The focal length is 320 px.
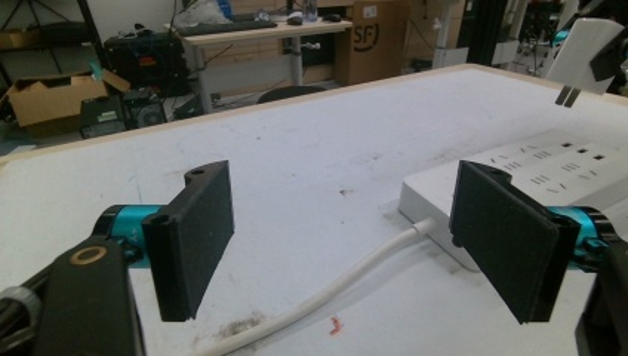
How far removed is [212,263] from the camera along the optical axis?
8.8 cm

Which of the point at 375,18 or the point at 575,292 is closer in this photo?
the point at 575,292

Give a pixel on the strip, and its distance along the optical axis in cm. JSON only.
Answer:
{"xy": [548, 174], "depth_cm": 26.8}

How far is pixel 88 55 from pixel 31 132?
0.90m

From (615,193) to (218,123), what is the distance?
1.421 ft

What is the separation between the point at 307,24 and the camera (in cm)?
155.2

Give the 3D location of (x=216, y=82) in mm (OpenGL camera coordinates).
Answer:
(-551, 541, -1839)

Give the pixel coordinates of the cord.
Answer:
(348, 278)

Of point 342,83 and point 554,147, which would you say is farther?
point 342,83

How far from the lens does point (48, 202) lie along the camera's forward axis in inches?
11.67

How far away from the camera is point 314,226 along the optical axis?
26.3cm

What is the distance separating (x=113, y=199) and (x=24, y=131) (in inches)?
95.50

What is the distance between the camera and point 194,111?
2.21 meters

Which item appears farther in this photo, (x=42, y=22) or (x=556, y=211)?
(x=42, y=22)

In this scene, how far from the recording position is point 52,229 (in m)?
0.27

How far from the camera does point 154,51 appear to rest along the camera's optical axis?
7.879 feet

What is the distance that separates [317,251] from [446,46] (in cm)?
244.1

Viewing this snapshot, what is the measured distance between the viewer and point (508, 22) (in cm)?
248.0

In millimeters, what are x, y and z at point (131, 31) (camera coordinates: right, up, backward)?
(-1439, 1145, -2518)
